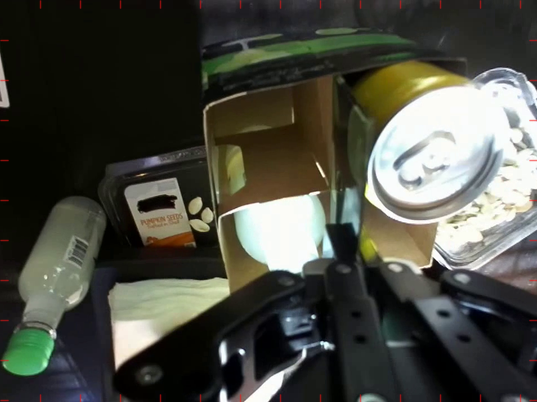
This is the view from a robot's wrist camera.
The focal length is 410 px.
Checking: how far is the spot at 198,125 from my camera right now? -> In camera coordinates, the spot at 198,125 has a depth of 36.5 cm.
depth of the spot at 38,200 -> From the viewpoint of this photo, the spot at 38,200 is 38.3 cm away.
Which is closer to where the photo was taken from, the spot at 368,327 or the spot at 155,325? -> The nearer to the camera, of the spot at 368,327 and the spot at 155,325, is the spot at 368,327.
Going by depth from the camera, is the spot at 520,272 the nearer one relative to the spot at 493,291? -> no
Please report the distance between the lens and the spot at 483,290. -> From where the picture was taken, the spot at 483,290 is about 11.3 cm away.
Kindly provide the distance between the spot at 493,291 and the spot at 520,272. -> The distance of the spot at 493,291 from the spot at 520,272 is about 50.9 cm.
